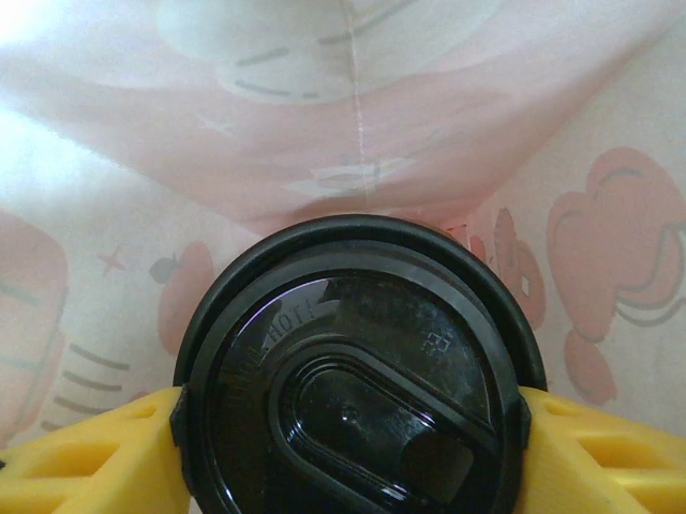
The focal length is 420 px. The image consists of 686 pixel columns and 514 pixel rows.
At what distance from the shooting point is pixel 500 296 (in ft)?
0.317

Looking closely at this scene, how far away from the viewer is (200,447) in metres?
0.089

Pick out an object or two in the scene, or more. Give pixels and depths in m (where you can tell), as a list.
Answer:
- takeout coffee (359, 375): 0.088 m
- red-and-white bag (354, 139)

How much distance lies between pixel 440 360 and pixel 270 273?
0.040m

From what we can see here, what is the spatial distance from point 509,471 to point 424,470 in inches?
0.66

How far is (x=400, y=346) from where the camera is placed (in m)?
0.088

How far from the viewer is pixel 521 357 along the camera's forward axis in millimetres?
96

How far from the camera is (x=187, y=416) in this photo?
8.8cm

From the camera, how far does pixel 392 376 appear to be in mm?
86

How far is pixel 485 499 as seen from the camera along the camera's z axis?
0.083 metres

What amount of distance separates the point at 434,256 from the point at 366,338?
25 millimetres

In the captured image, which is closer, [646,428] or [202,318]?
[646,428]

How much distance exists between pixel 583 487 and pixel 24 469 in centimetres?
8.3

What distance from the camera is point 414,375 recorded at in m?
0.087

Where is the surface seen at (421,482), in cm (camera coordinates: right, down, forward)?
(1.6, 4.6, 8.5)

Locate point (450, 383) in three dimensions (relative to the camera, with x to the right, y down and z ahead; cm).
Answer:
(2.2, 2.6, 8.7)
